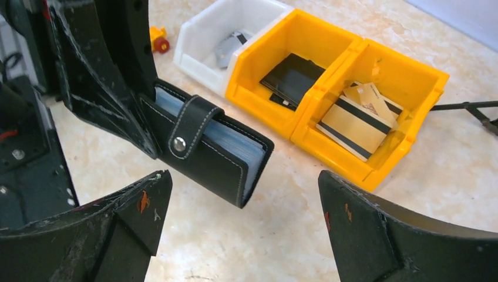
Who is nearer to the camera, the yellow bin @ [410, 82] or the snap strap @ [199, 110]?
Looks like the snap strap.
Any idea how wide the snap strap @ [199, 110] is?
Around 2.1 centimeters, I'd say.
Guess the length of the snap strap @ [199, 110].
I'd put the snap strap @ [199, 110] at 4.5 centimeters.
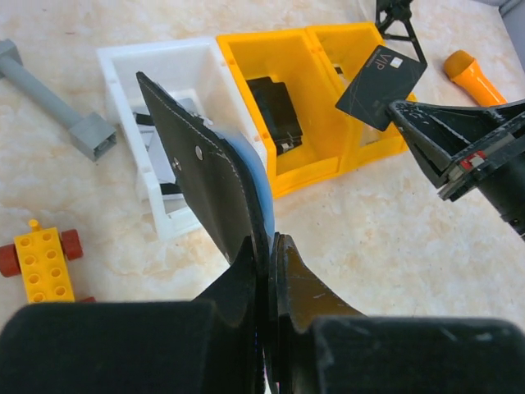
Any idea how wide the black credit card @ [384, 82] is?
Around 4.9 centimeters, I'd say.
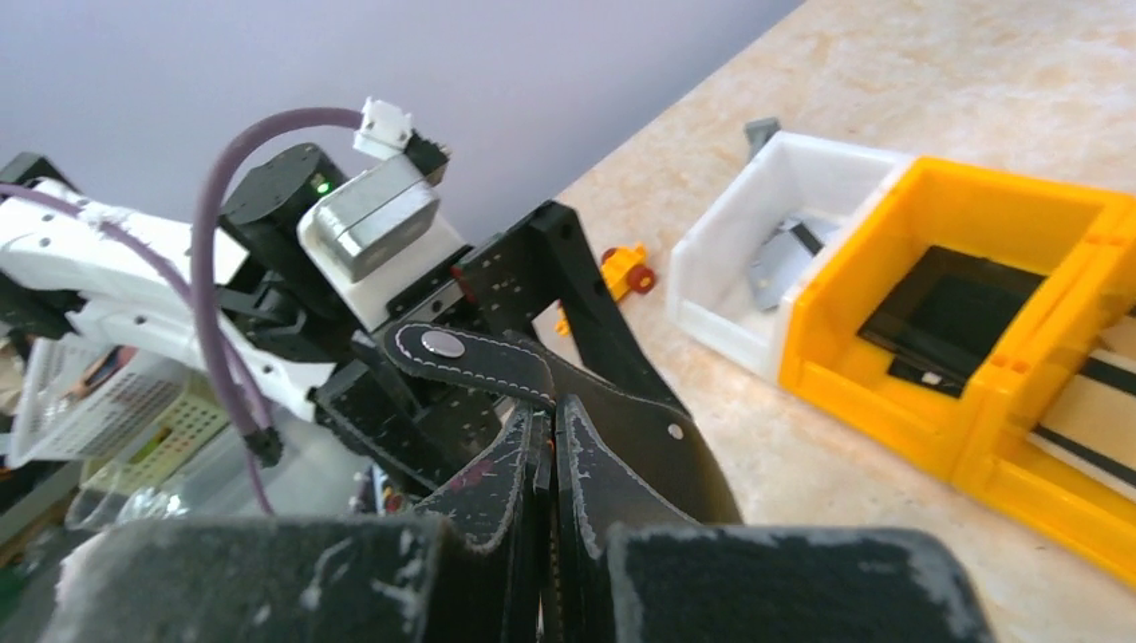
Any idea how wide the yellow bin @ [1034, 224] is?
Around 12.4 centimeters, I'd say.
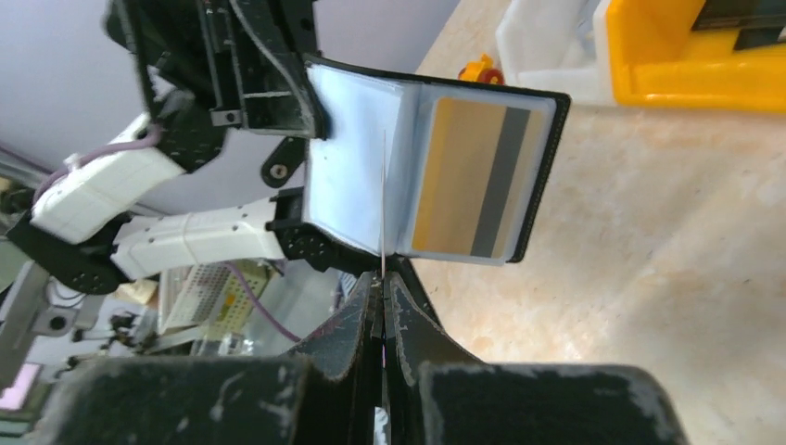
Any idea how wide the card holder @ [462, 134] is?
Around 13.2 centimeters, I'd say.
